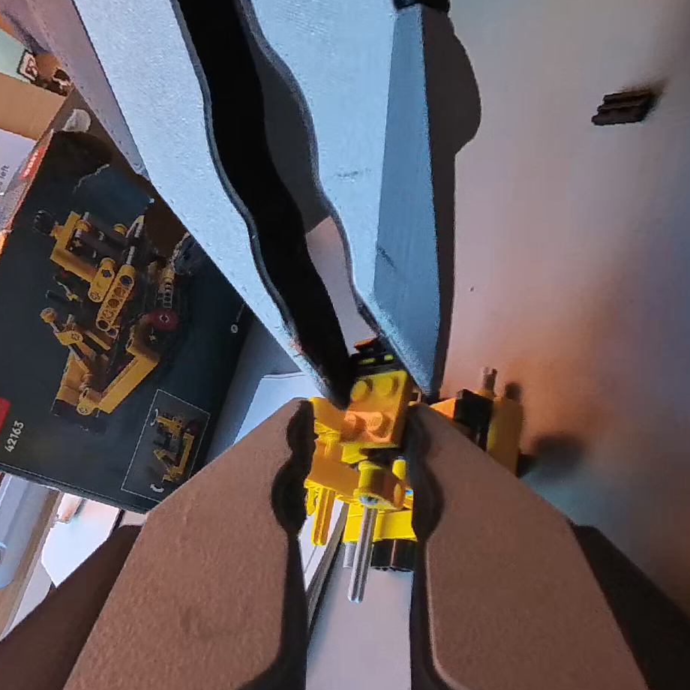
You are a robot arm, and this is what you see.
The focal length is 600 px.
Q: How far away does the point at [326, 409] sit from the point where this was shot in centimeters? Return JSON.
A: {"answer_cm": 13.9}
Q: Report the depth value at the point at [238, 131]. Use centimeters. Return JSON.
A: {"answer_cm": 13.2}
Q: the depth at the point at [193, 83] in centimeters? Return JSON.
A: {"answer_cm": 12.6}
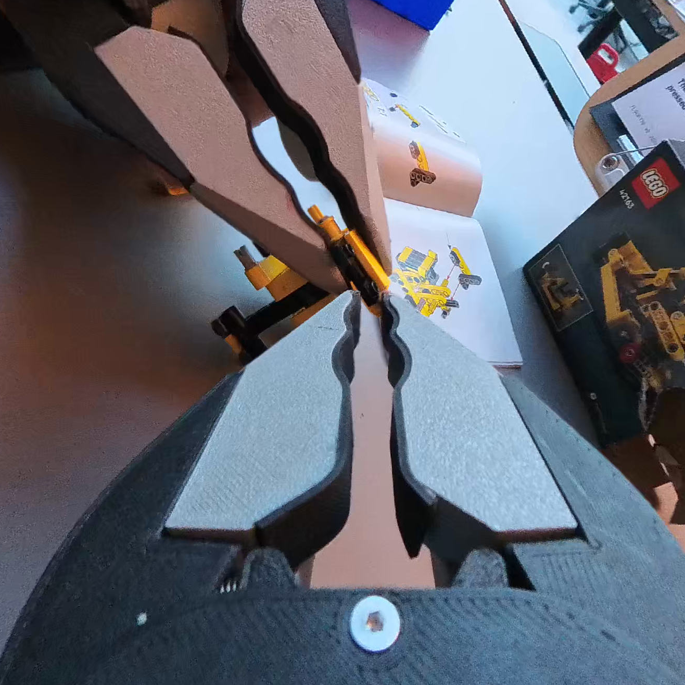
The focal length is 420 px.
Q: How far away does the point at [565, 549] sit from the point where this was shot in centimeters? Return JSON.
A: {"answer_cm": 6.0}
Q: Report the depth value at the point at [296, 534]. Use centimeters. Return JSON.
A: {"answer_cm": 6.9}
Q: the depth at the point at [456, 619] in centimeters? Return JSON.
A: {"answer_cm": 5.0}
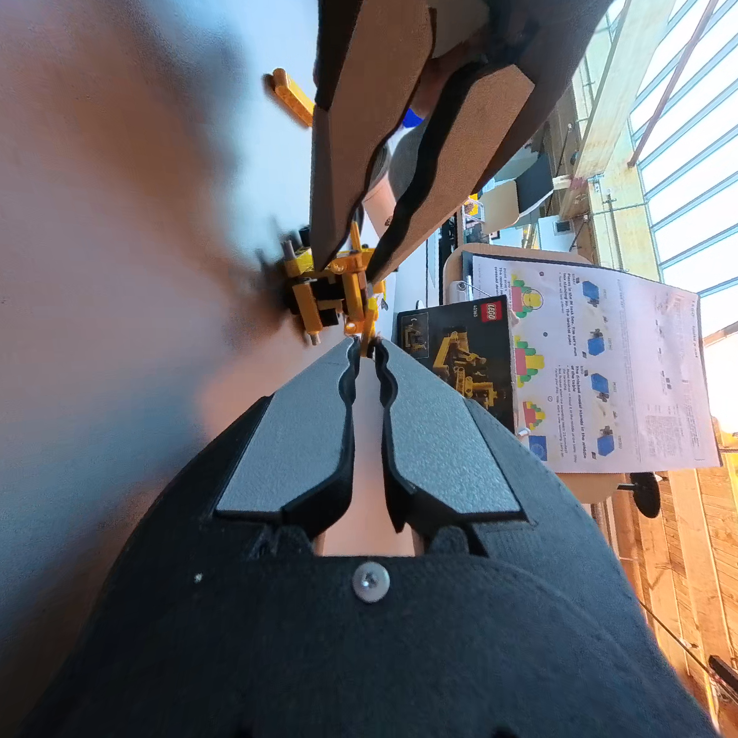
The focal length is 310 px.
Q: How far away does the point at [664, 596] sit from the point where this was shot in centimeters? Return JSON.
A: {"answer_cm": 461.2}
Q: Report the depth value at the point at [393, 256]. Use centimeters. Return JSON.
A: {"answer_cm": 14.7}
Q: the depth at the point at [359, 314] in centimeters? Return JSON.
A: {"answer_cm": 15.2}
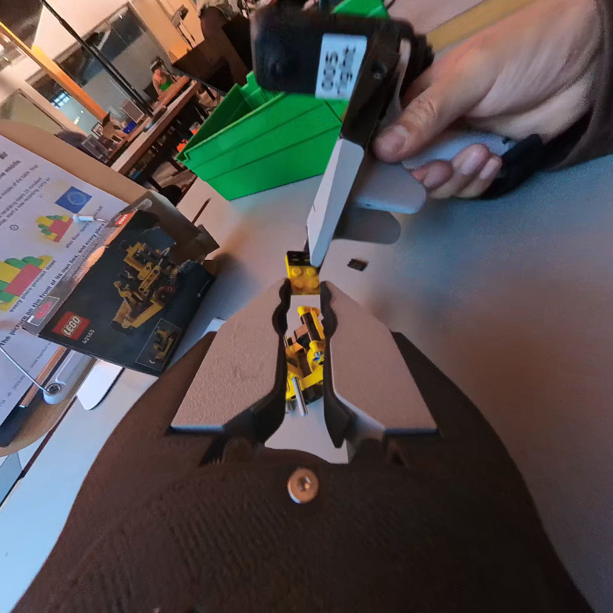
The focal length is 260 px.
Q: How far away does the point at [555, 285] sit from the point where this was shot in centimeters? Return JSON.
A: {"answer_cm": 14.2}
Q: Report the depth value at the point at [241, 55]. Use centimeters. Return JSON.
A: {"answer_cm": 77.5}
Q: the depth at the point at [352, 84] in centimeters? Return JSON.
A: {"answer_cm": 19.5}
